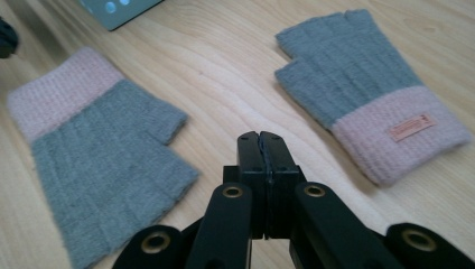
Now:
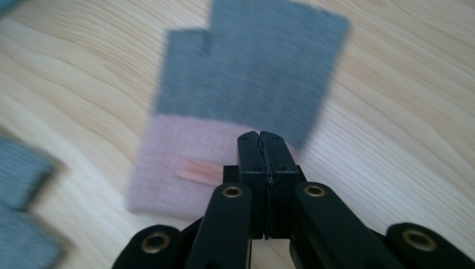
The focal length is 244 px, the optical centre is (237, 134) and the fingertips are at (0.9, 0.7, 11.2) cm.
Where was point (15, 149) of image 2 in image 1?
[159, 103]
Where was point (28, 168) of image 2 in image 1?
[172, 116]
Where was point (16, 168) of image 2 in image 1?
[162, 115]
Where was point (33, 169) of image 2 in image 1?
[176, 117]
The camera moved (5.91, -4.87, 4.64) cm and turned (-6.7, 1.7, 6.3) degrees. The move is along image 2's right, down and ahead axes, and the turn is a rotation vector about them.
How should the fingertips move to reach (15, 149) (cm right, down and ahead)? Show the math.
Match in image 1: (159, 103)
Lens distortion: small
With the camera's turn undone = (159, 103) rotated by (6.7, -1.7, -6.3) degrees = (145, 83)
Parallax in x = 145 − 15 = 130 px
Pixels from centre = 145 − 237 = -92 px
Depth = (focal length × move right − pixels from centre × move ahead) / parallax = (244 × 5.91 − (-92) × 4.64) / 130 = (1442.04 − (-426.88)) / 130 = 1868.92 / 130 = 14.4 cm
Right of the camera = (x − centre x) × depth / focal length = (15 − 237) × 14.4 / 244 = -13.1 cm
Down from the camera = (y − centre y) × depth / focal length = (149 − 134) × 14.4 / 244 = 0.9 cm
Offset = (right, down, depth) − fingertips = (-13.1, 0.9, 14.4) − (0.9, 0.7, 11.2) = (-14.0, 0.2, 3.2) cm
Is that point where the fingertips would close? no
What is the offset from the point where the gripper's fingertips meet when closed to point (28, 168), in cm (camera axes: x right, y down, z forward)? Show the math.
Match in image 1: (172, 116)
Lens distortion: small
With the camera's turn undone = (172, 116) rotated by (6.7, -1.7, -6.3) degrees = (160, 95)
Parallax in x = 160 − 28 = 132 px
Pixels from centre = 160 − 237 = -77 px
Depth = (focal length × move right − pixels from centre × move ahead) / parallax = (244 × 5.91 − (-77) × 4.64) / 132 = (1442.04 − (-357.28)) / 132 = 1799.32 / 132 = 13.6 cm
Right of the camera = (x − centre x) × depth / focal length = (28 − 237) × 13.6 / 244 = -11.6 cm
Down from the camera = (y − centre y) × depth / focal length = (168 − 134) × 13.6 / 244 = 1.9 cm
Offset = (right, down, depth) − fingertips = (-11.6, 1.9, 13.6) − (0.9, 0.7, 11.2) = (-12.5, 1.2, 2.4) cm
Is that point where the fingertips would close? no
